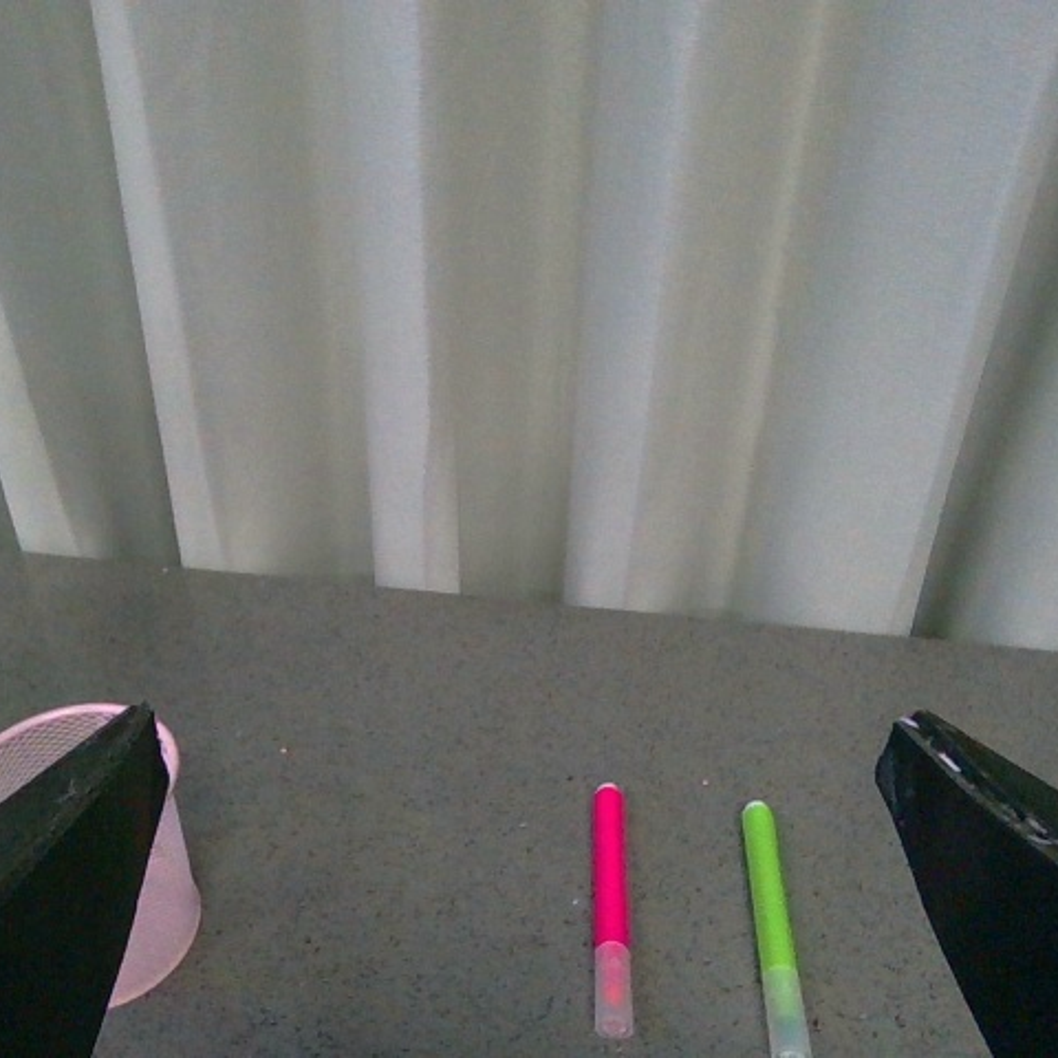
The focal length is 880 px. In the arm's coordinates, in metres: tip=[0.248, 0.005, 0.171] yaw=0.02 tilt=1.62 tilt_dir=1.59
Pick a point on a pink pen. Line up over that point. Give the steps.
Pink pen: at (611, 891)
Spot straight below the gripper: below the image
Offset right in the image ~ 0.065 m
Offset up in the image ~ 0.212 m
Image right, in the arm's axes = (cos(yaw), sin(yaw)) = (cos(0.02), sin(0.02)) = (1.000, 0.020)
Image up, in the arm's axes = (-sin(yaw), cos(yaw)) = (-0.020, 1.000)
Move = offset right * image right + offset up * image up = 0.065 * (1.000, 0.020) + 0.212 * (-0.020, 1.000) = (0.061, 0.213) m
Target = tip + move = (0.248, 0.005) + (0.061, 0.213) = (0.309, 0.218) m
Length of the move = sqrt(0.061**2 + 0.213**2) = 0.222 m
Already lined up (within 0.02 m)? 0.222 >= 0.02, so no
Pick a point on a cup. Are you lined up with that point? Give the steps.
Cup: at (159, 920)
Spot straight below the gripper: below the image
Offset right in the image ~ -0.135 m
Offset up in the image ~ 0.180 m
Image right, in the arm's axes = (cos(yaw), sin(yaw)) = (cos(0.02), sin(0.02)) = (1.000, 0.020)
Image up, in the arm's axes = (-sin(yaw), cos(yaw)) = (-0.020, 1.000)
Move = offset right * image right + offset up * image up = -0.135 * (1.000, 0.020) + 0.180 * (-0.020, 1.000) = (-0.139, 0.177) m
Target = tip + move = (0.248, 0.005) + (-0.139, 0.177) = (0.109, 0.182) m
Length of the move = sqrt((-0.139)**2 + 0.177**2) = 0.225 m
Lined up (within 0.02 m)? 0.225 >= 0.02, so no
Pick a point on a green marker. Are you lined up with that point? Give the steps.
Green marker: at (770, 918)
Spot straight below the gripper: below the image
Offset right in the image ~ 0.134 m
Offset up in the image ~ 0.194 m
Image right, in the arm's axes = (cos(yaw), sin(yaw)) = (cos(0.02), sin(0.02)) = (1.000, 0.020)
Image up, in the arm's axes = (-sin(yaw), cos(yaw)) = (-0.020, 1.000)
Move = offset right * image right + offset up * image up = 0.134 * (1.000, 0.020) + 0.194 * (-0.020, 1.000) = (0.130, 0.197) m
Target = tip + move = (0.248, 0.005) + (0.130, 0.197) = (0.378, 0.202) m
Length of the move = sqrt(0.130**2 + 0.197**2) = 0.236 m
Lined up (within 0.02 m)? 0.236 >= 0.02, so no
